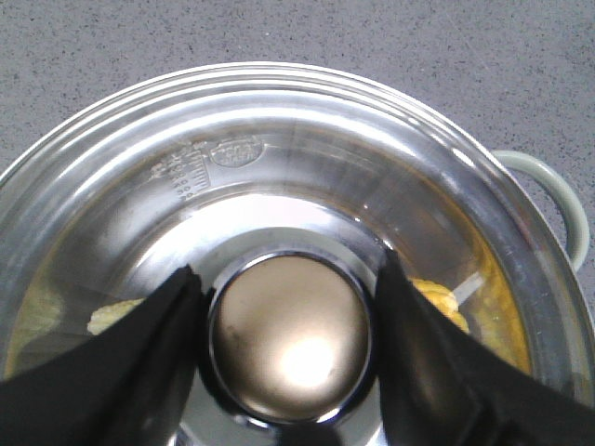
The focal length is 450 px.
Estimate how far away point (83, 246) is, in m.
0.189
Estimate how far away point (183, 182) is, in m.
0.209
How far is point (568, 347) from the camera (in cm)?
17.8
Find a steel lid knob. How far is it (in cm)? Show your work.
Position in the image: (287, 335)
Opposite edges: (290, 255), (290, 421)
Apparent size = 421 - 255 = 166 px
Real size: about 3.7 cm
Depth = focal length * real size / apparent size = 450 * 3.7 / 166 = 10.0 cm
